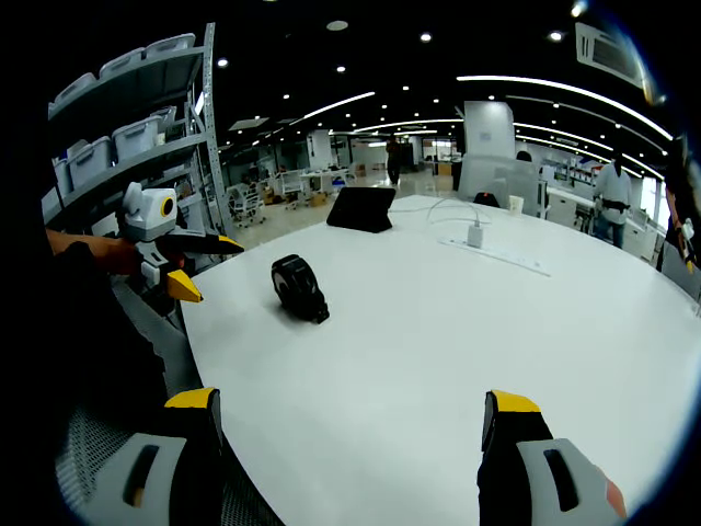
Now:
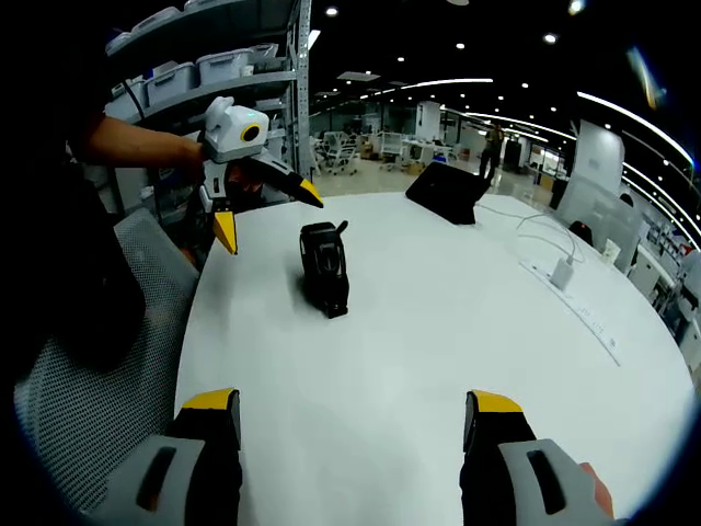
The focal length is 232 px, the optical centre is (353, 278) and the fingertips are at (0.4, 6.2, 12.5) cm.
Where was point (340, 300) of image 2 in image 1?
[321, 308]
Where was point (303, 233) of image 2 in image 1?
[277, 267]
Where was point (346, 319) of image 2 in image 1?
[331, 320]
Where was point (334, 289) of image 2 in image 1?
[314, 302]
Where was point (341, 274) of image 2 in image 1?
[315, 289]
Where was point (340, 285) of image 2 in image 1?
[316, 297]
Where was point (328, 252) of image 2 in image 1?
[303, 273]
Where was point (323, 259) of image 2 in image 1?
[302, 279]
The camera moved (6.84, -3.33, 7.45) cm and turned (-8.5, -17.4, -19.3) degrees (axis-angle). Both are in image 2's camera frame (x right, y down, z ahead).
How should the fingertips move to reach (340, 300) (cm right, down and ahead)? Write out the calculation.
In image 1: (321, 308)
Lens distortion: small
With the camera's turn undone = (321, 308) rotated by (8.5, 17.4, 19.3) degrees = (388, 273)
Parallax in x = 388 - 340 = 48 px
Pixels from centre = 388 - 353 = 35 px
Depth = (focal length · move right - pixels from centre · move ahead) / parallax = (232 · 6.84 - 35 · 7.45) / 48 = (1586.88 - 260.75) / 48 = 1326.13 / 48 = 27.6 cm
Right of the camera = (x - centre x) · depth / focal length = (340 - 353) · 27.6 / 232 = -1.5 cm
Down from the camera = (y - centre y) · depth / focal length = (300 - 278) · 27.6 / 232 = 2.6 cm
From the fingertips = (right, down, depth) - fingertips = (-1.5, 2.6, 27.6) - (0.4, 6.2, 12.5) = (-1.9, -3.6, 15.1) cm
Between the fingers? no
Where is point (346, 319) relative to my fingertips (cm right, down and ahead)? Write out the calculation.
In image 1: (331, 320)
Lens distortion: small
With the camera's turn undone = (331, 320) rotated by (8.5, 17.4, 19.3) degrees = (394, 288)
Parallax in x = 394 - 346 = 48 px
Pixels from centre = 394 - 353 = 41 px
Depth = (focal length · move right - pixels from centre · move ahead) / parallax = (232 · 6.84 - 41 · 7.45) / 48 = (1586.88 - 305.45) / 48 = 1281.43 / 48 = 26.7 cm
Right of the camera = (x - centre x) · depth / focal length = (346 - 353) · 26.7 / 232 = -0.8 cm
Down from the camera = (y - centre y) · depth / focal length = (319 - 278) · 26.7 / 232 = 4.7 cm
From the fingertips = (right, down, depth) - fingertips = (-0.8, 4.7, 26.7) - (0.4, 6.2, 12.5) = (-1.2, -1.5, 14.2) cm
Between the fingers? no
